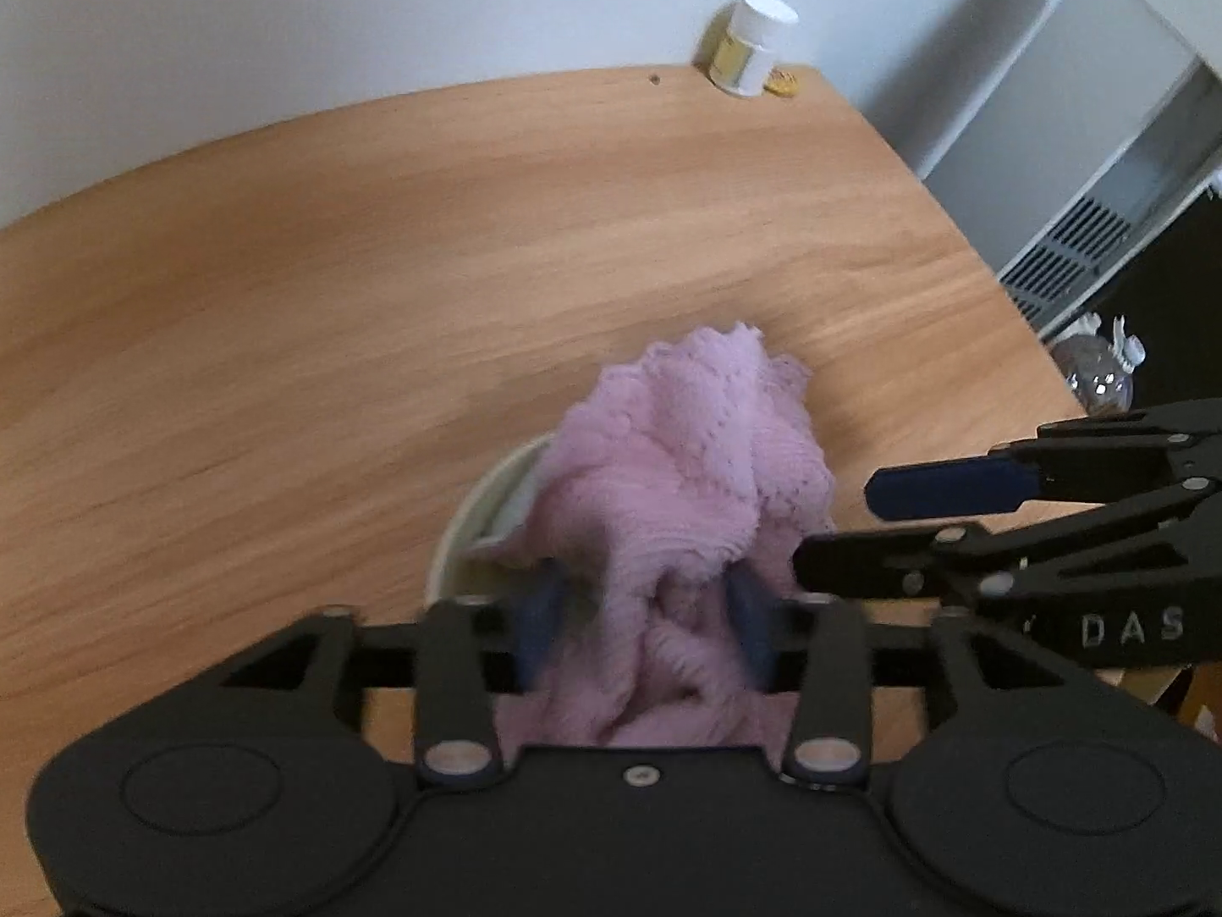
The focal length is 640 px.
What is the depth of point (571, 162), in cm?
31.5
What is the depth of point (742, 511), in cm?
15.0
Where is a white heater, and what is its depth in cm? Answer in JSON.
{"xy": [1136, 135], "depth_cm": 32.2}
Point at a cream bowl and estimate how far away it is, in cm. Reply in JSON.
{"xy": [476, 516], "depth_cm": 15.0}
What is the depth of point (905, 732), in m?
0.223
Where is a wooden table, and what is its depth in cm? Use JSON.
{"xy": [307, 279], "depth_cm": 24.0}
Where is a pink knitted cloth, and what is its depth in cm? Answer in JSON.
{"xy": [696, 466], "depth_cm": 15.2}
